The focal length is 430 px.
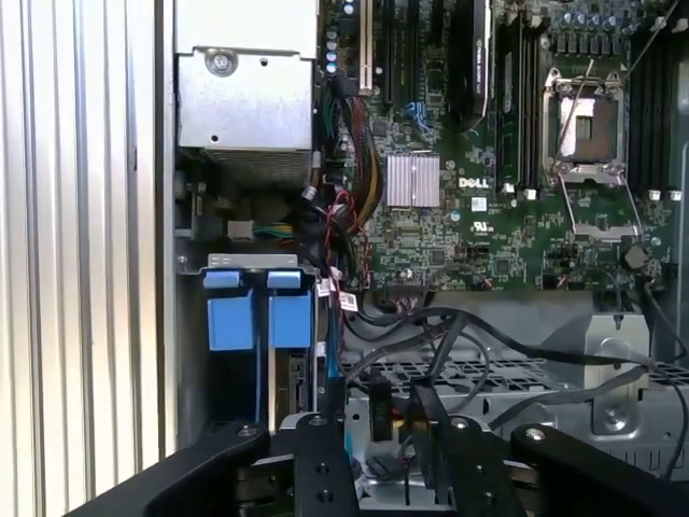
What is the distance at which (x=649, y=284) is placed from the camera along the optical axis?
38.2 cm

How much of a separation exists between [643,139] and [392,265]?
0.832 ft

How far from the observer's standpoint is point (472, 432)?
0.10 m

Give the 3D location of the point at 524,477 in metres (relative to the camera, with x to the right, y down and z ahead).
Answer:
(0.041, 0.048, 0.095)

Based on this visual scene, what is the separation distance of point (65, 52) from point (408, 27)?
0.28m

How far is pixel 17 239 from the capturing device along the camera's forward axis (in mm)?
342

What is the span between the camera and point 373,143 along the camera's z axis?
287 millimetres

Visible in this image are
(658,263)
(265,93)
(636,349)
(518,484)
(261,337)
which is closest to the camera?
(518,484)

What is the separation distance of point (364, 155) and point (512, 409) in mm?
189

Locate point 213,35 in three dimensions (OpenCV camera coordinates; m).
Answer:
(-0.061, -0.107, 0.197)

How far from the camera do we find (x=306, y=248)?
298 mm

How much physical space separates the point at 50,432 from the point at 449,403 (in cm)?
32.4

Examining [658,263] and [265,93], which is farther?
[658,263]

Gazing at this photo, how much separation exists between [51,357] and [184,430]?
0.20 m

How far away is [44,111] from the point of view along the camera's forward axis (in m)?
0.34

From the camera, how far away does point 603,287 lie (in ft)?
1.25

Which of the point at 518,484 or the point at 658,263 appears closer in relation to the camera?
the point at 518,484

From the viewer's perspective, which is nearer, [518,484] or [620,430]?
[518,484]

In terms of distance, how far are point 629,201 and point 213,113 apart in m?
0.37

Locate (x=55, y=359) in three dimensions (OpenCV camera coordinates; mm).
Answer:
(-238, 78, 349)

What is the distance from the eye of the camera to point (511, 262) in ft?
1.22

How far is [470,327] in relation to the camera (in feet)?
1.24

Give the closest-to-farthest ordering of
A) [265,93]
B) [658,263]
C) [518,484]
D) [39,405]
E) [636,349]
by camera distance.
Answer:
[518,484]
[265,93]
[636,349]
[39,405]
[658,263]
